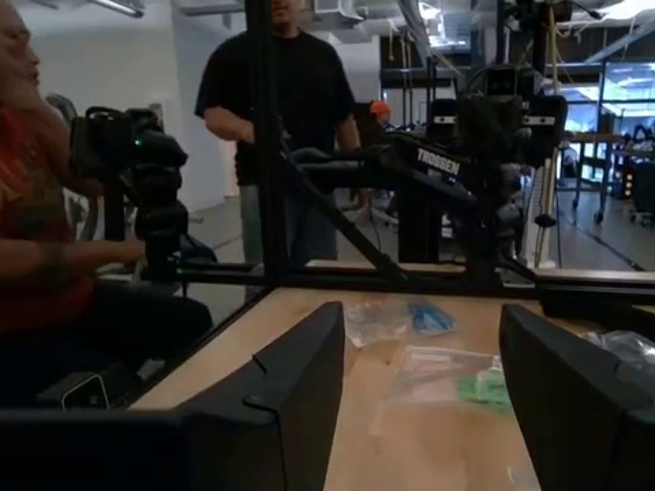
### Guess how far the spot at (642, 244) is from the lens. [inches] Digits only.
135.9

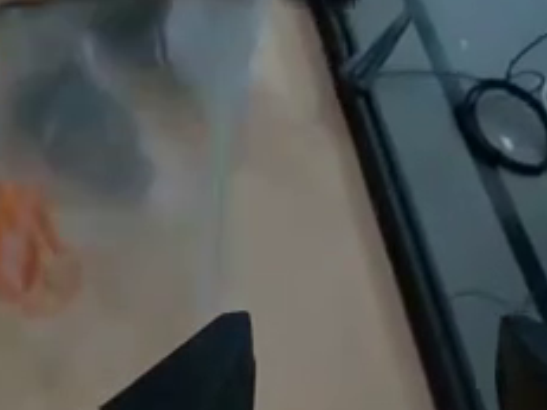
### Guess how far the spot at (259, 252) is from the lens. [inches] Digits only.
18.0

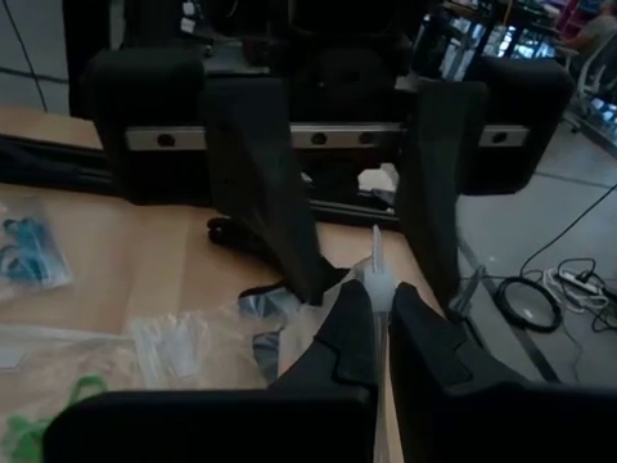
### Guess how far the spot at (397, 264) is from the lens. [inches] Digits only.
21.5

